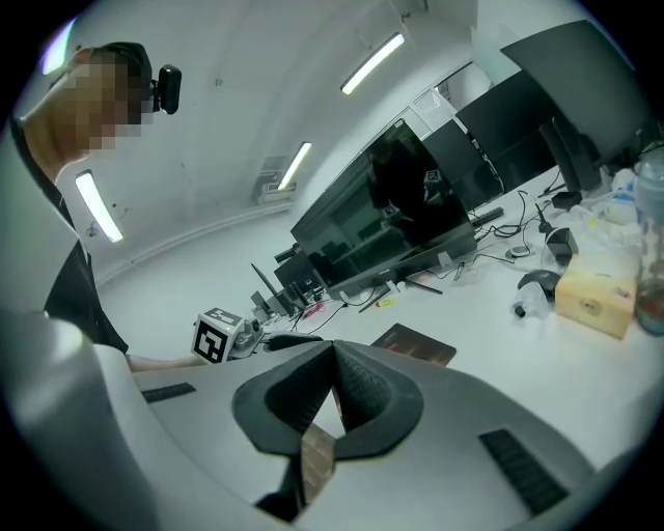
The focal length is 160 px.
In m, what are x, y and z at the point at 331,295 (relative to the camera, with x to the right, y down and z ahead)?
(-0.015, 0.200, 0.968)

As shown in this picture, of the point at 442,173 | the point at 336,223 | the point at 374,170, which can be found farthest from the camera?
the point at 336,223

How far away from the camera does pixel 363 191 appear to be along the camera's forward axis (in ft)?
1.497

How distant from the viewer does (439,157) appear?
20.46 inches

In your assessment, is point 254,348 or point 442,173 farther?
point 442,173

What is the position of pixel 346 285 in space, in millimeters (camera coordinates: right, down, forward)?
(54, 101, 692)

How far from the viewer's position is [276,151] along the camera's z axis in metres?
2.926

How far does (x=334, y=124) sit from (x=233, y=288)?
12.887ft

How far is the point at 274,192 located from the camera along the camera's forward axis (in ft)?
11.487

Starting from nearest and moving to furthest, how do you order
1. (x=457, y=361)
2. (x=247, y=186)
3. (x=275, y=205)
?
(x=457, y=361), (x=247, y=186), (x=275, y=205)

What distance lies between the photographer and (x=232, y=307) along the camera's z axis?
2772 millimetres

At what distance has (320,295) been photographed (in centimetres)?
127.7

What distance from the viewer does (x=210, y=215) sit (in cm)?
294.1

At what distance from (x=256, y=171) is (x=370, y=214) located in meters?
3.711

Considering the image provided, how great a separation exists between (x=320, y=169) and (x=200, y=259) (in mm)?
3239

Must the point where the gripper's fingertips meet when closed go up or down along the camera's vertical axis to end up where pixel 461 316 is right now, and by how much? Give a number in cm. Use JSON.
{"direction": "down", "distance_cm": 6.3}

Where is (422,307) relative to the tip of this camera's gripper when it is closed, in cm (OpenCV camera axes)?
(25.7, 7.2, 29.0)

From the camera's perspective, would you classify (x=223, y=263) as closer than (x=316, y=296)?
No

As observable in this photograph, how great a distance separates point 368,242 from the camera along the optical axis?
528 millimetres

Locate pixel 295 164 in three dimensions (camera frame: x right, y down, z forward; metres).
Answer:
(-0.730, -1.869, 2.614)

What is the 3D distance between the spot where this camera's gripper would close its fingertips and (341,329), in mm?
511

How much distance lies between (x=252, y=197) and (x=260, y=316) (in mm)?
3163

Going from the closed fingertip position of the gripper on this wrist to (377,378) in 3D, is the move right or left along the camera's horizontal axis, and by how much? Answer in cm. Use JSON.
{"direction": "right", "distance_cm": 2.5}

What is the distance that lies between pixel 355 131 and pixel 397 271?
3.114 meters

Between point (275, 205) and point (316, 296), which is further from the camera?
point (275, 205)

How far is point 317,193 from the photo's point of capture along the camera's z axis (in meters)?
3.572

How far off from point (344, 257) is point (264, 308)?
2029 millimetres
